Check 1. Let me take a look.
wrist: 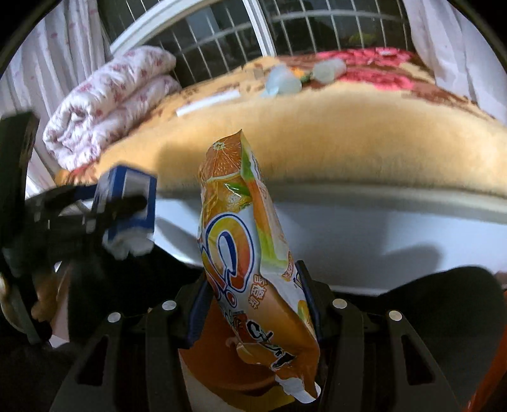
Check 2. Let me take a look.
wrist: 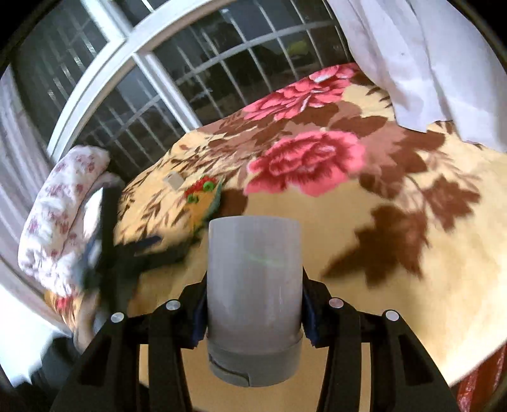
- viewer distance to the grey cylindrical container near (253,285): 79mm
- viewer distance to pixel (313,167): 280mm
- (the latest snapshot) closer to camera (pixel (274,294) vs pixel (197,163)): pixel (274,294)
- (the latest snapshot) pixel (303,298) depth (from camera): 88mm
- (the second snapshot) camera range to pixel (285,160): 316mm
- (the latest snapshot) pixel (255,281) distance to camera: 79mm
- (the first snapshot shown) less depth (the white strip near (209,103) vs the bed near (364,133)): the bed
